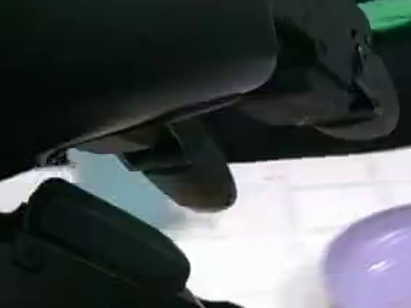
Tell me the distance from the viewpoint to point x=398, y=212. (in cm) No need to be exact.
39 cm.
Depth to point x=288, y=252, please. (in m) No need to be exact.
0.42 m.
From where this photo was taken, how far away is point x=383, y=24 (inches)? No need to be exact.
33 in.
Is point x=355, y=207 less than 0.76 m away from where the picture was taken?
Yes.
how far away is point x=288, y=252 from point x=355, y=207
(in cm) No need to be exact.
9 cm.
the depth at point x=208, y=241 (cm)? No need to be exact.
45 cm.
